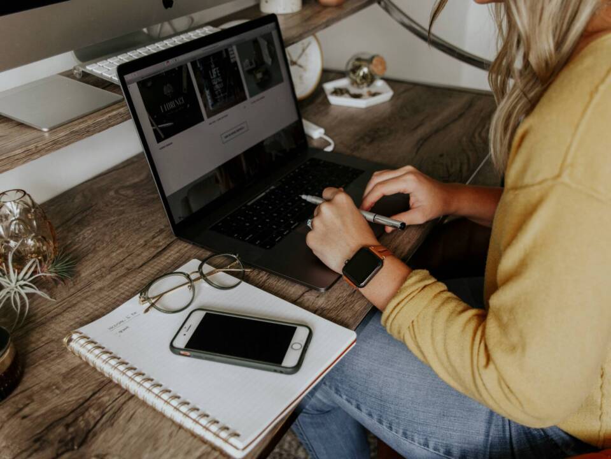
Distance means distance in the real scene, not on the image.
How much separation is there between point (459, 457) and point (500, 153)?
0.48 meters

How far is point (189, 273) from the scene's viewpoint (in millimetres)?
797

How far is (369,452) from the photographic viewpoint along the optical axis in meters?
1.24

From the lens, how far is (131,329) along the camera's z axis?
698 millimetres

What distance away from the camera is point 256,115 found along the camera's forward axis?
1046mm

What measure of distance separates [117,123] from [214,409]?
512 millimetres

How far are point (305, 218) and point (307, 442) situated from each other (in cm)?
54

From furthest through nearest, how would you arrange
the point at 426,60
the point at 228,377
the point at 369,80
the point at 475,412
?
1. the point at 426,60
2. the point at 369,80
3. the point at 475,412
4. the point at 228,377

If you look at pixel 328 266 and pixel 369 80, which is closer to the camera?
pixel 328 266

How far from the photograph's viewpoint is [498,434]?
765 millimetres

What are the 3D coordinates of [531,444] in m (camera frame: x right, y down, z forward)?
(0.34, 0.32, 0.75)

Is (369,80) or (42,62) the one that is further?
(369,80)

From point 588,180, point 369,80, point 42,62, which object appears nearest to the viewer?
point 588,180

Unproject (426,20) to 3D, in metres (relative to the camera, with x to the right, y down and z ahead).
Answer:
(0.42, -0.73, 1.75)

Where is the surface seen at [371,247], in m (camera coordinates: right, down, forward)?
(0.10, 0.03, 0.76)

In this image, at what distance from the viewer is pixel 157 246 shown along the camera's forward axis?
896 mm

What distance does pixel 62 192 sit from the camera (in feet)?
3.62

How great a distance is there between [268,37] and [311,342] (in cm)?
68

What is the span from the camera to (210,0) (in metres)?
1.07

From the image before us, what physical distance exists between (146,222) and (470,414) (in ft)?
2.20

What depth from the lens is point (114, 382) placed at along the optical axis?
0.65 meters

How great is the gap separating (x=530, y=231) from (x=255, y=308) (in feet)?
1.27
